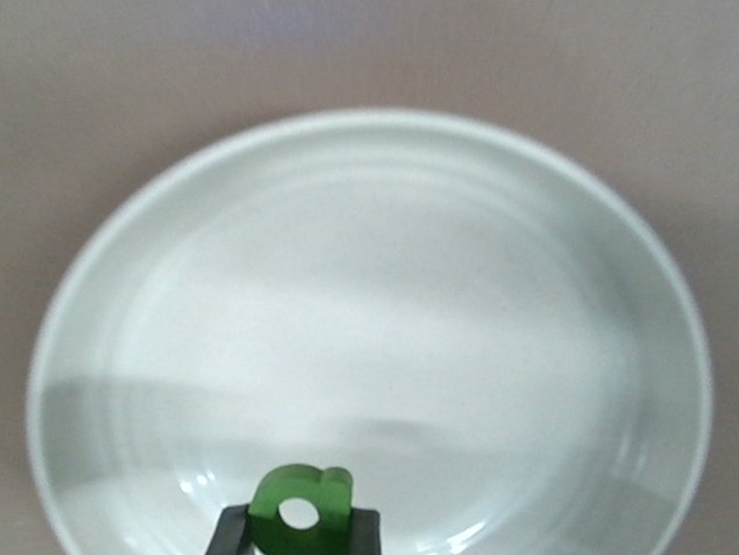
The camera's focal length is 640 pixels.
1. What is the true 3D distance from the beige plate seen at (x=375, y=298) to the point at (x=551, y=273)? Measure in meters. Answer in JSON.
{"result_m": 0.052}
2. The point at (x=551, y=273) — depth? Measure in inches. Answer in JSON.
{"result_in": 7.4}
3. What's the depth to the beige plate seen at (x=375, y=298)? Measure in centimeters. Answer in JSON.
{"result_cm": 19.1}
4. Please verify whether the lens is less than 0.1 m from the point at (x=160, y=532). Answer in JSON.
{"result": false}
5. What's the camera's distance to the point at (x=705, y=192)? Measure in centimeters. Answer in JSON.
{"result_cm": 19.3}
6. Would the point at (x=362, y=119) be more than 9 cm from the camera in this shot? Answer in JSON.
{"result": true}
